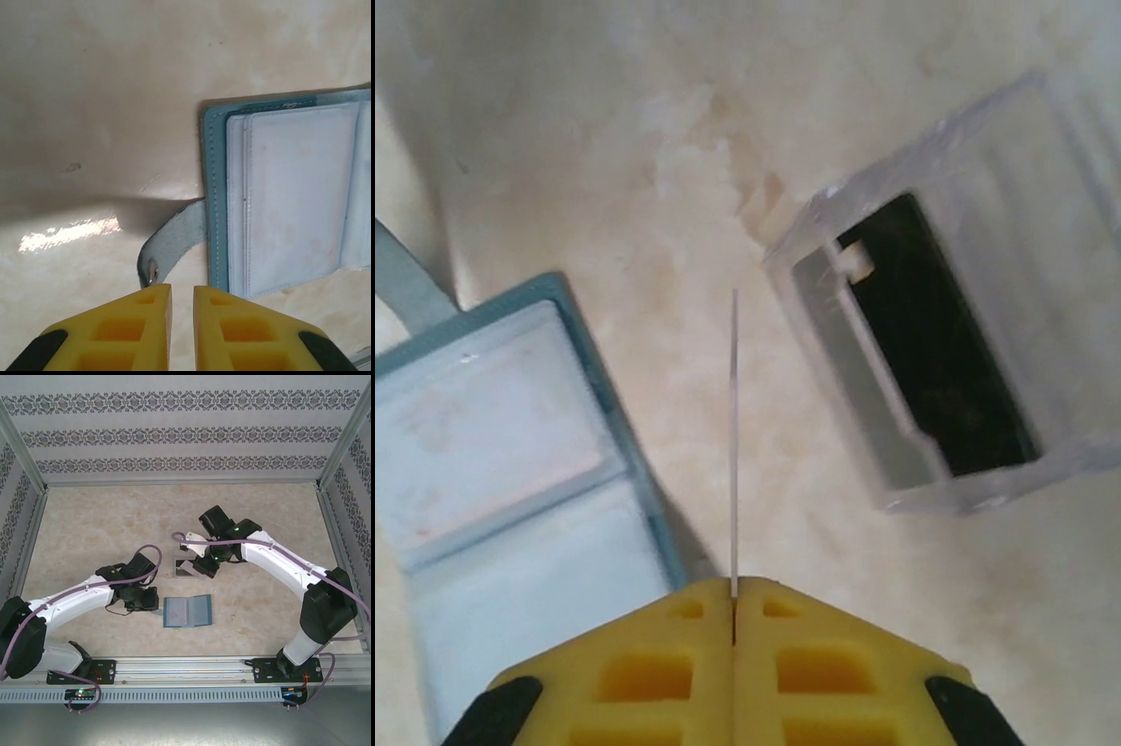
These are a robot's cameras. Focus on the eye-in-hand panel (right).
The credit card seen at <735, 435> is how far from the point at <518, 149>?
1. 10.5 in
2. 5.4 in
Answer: 2.
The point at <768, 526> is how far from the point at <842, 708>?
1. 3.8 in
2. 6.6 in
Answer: 2.
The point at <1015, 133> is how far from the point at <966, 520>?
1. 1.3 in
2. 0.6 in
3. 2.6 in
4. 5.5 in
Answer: 4.
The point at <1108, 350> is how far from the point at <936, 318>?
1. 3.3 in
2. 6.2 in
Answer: 1.
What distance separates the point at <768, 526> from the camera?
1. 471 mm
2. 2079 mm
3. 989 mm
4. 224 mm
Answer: 4.
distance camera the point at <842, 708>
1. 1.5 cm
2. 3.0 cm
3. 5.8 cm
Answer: 3.
